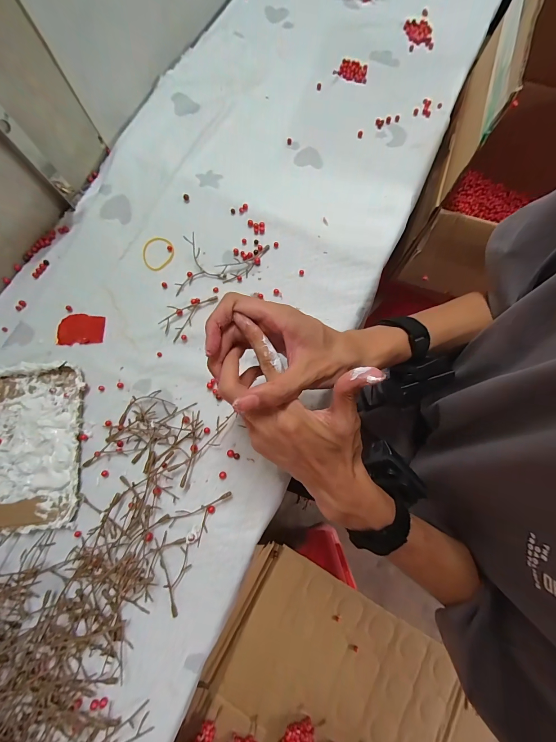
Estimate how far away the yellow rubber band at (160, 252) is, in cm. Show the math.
Endpoints: (157, 236), (157, 271)
Real span ≈ 5.0 cm
Span in the image = 271 - 236 = 35 px
Focal length ≈ 290 px
Depth = focal length · real span / span in the image = 290 · 5.0 / 35 = 41.4 cm
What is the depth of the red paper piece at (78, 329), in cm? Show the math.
Endpoints: (57, 329), (104, 329)
Real span ≈ 6.3 cm
Span in the image = 104 - 57 = 47 px
Depth = focal length · real span / span in the image = 290 · 6.3 / 47 = 38.9 cm
